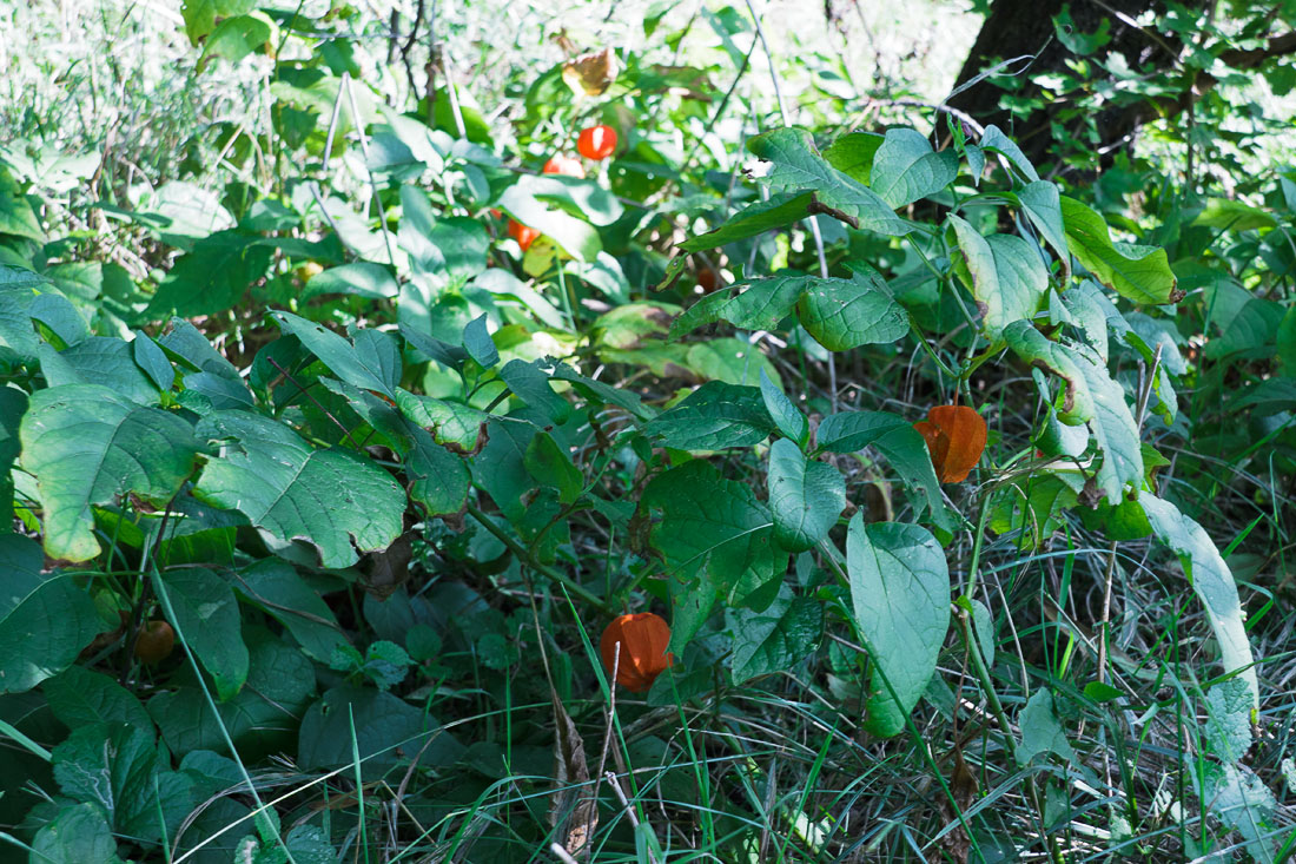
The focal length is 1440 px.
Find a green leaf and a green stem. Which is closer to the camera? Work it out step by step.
Green leaf: at (898, 613), depth ≈ 74.7 cm
Green stem: at (535, 564), depth ≈ 93.7 cm
Compare the depths: 74.7 < 93.7
Closer to the camera: green leaf
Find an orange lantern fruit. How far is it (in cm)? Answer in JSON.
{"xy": [636, 650], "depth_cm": 90.2}
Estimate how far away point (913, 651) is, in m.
0.741
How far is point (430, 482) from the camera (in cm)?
82.0
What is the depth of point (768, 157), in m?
0.792
